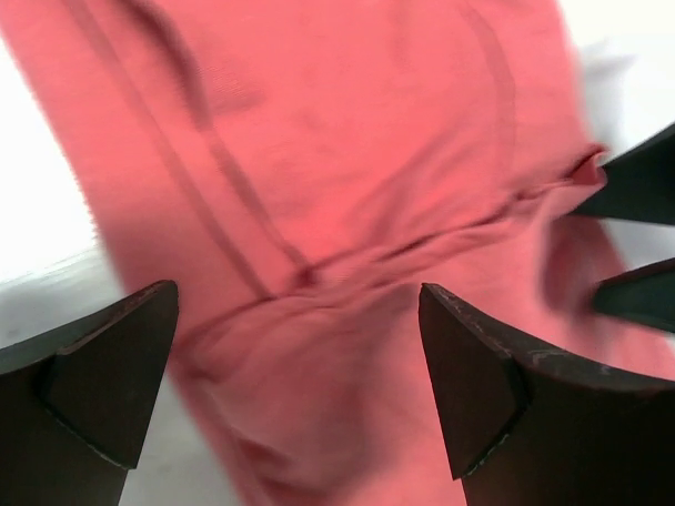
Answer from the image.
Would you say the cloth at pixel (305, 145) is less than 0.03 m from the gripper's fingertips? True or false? false
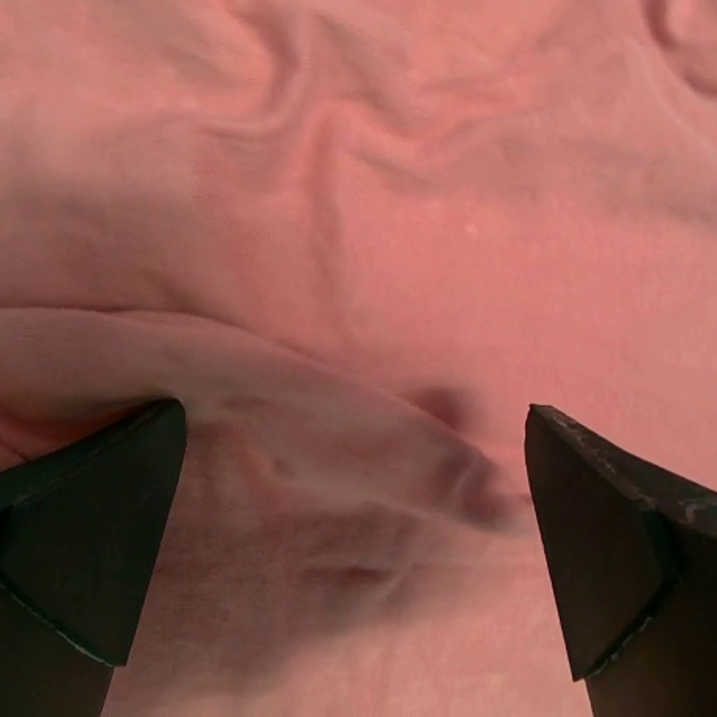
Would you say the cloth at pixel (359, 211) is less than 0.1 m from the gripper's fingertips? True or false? true
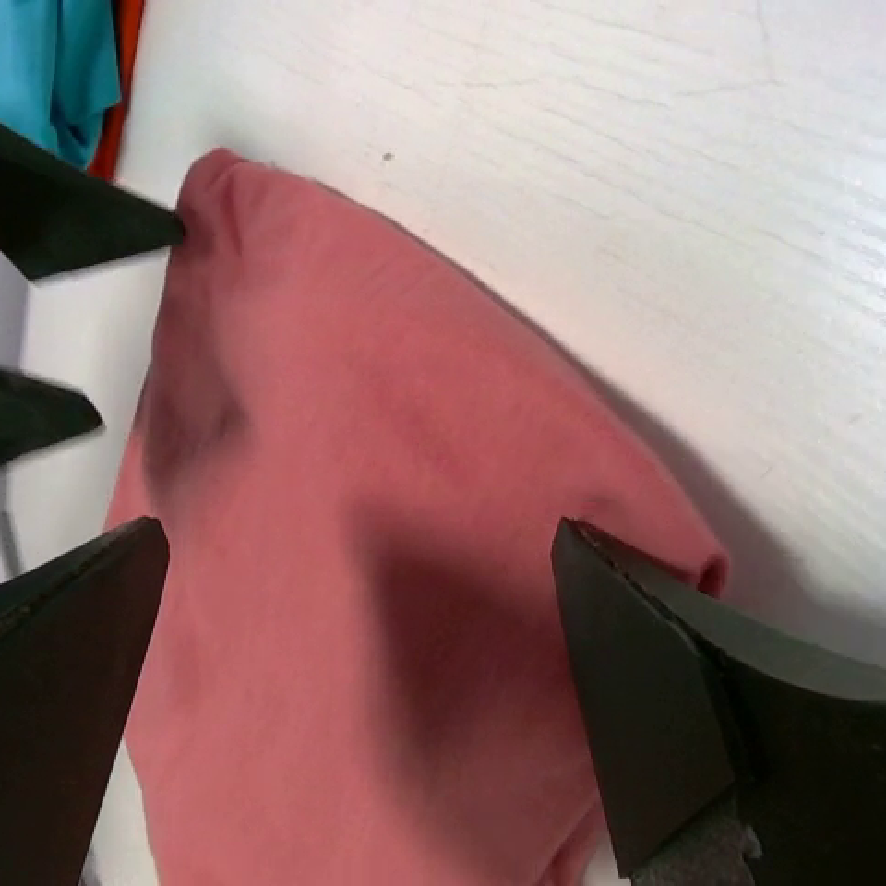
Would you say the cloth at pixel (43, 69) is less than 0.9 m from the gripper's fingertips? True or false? true
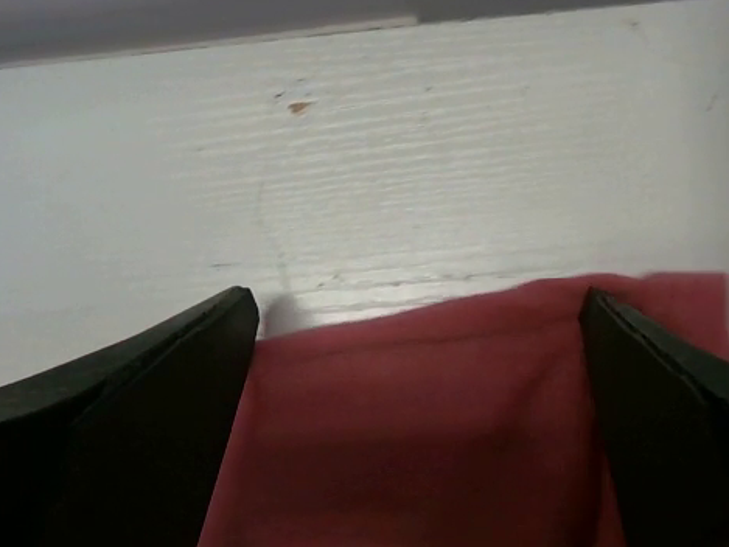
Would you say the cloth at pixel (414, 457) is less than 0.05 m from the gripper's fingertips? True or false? true
